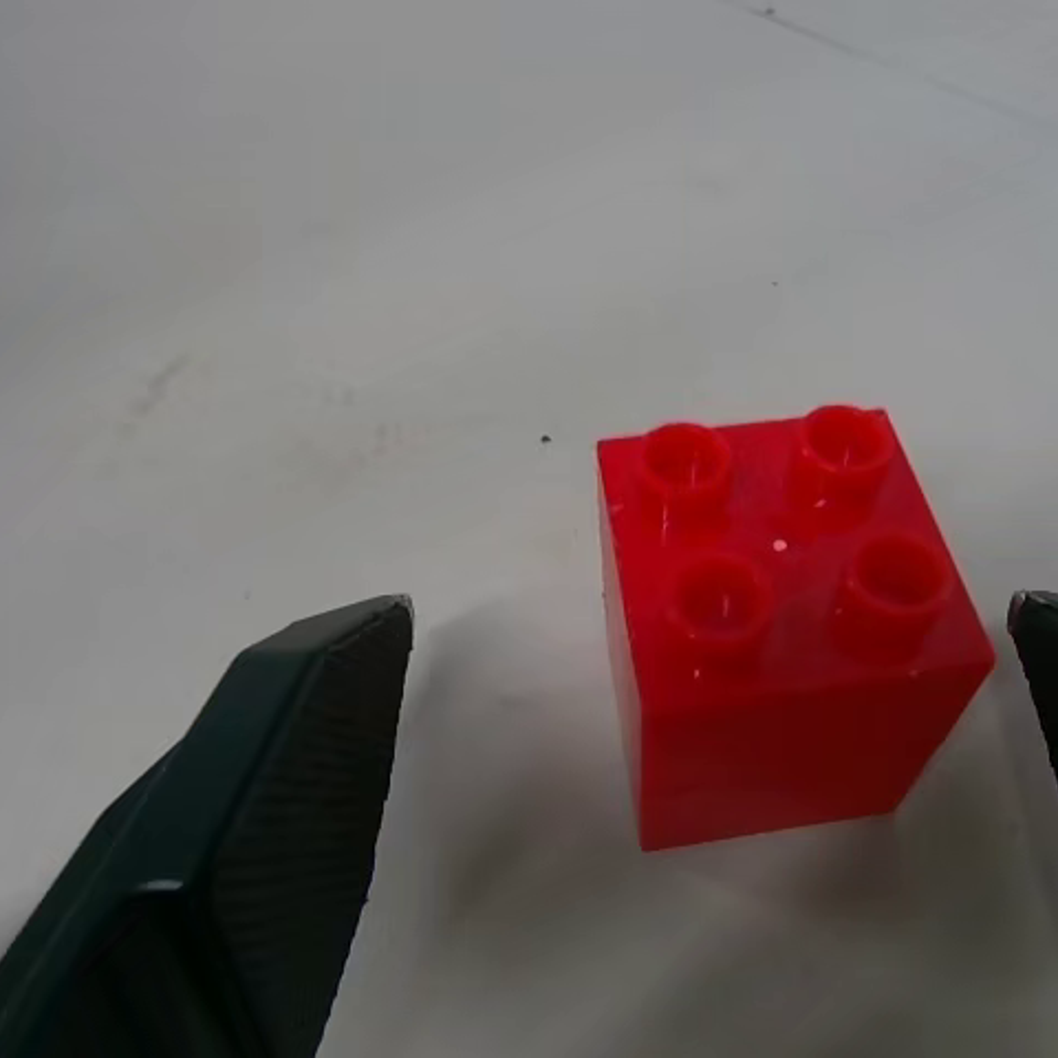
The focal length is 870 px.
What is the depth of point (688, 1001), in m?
0.092
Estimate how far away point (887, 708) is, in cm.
8.4
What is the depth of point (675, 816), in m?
0.094
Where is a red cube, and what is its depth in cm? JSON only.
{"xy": [801, 644], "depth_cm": 8.2}
